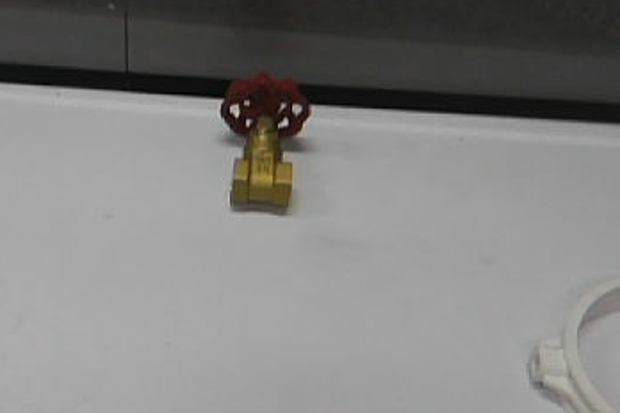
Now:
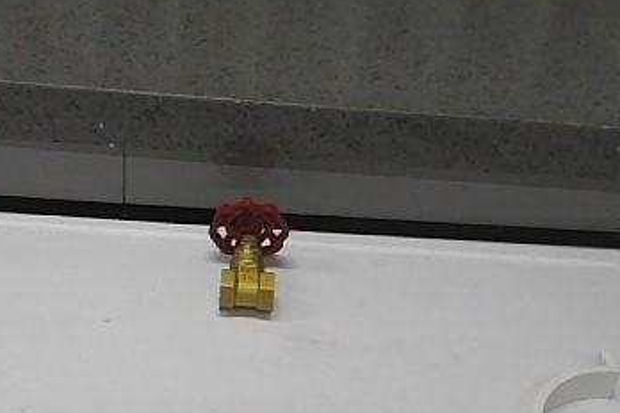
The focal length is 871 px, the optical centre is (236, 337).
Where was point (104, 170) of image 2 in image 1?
[103, 34]
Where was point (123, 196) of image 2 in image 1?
[126, 64]
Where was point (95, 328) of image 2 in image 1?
[96, 224]
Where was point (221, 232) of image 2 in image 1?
[234, 111]
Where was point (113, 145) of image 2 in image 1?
[113, 5]
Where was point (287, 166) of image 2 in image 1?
[310, 32]
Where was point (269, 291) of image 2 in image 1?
[286, 184]
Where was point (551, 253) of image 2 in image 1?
[600, 132]
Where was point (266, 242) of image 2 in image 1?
[284, 123]
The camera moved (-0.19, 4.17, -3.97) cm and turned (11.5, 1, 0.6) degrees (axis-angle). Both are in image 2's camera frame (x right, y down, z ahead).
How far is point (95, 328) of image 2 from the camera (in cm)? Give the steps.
In image 1: (96, 224)
Lens distortion: small
Without the rotation = (96, 224) rotated by (-11.5, -1, -0.6) degrees = (81, 401)
Parallax in y = 401 - 328 = 73 px
Pixels from centre = 401 - 337 = 64 px
Depth = (focal length * move down - pixels from centre * move ahead) / parallax = (871 * 4.17 - 64 * (-3.97)) / 73 = (3632.07 - (-254.08)) / 73 = 3886.15 / 73 = 53.2 cm
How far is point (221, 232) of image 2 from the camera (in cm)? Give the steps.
In image 1: (234, 111)
Lens distortion: small
Without the rotation = (234, 111) rotated by (-11.5, -1, -0.6) degrees = (218, 291)
Parallax in y = 291 - 232 = 59 px
Pixels from centre = 291 - 337 = -46 px
Depth = (focal length * move down - pixels from centre * move ahead) / parallax = (871 * 4.17 - (-46) * (-3.97)) / 59 = (3632.07 - 182.62) / 59 = 3449.45 / 59 = 58.5 cm
